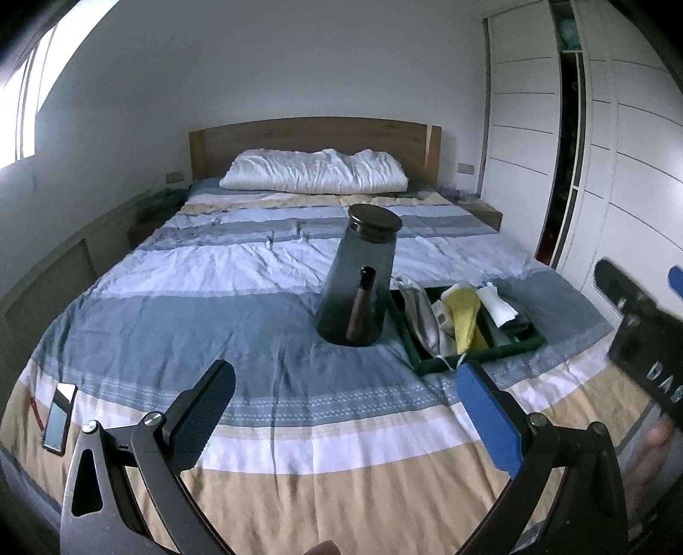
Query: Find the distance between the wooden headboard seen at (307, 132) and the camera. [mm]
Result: about 1578 mm
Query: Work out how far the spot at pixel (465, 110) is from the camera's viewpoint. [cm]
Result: about 162.0 cm
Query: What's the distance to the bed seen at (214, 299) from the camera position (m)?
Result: about 0.578 m
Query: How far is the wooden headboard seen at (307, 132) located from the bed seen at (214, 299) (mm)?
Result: about 1493 mm
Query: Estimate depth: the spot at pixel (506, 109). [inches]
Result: about 55.1 in
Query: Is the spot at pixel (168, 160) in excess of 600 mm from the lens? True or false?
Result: true
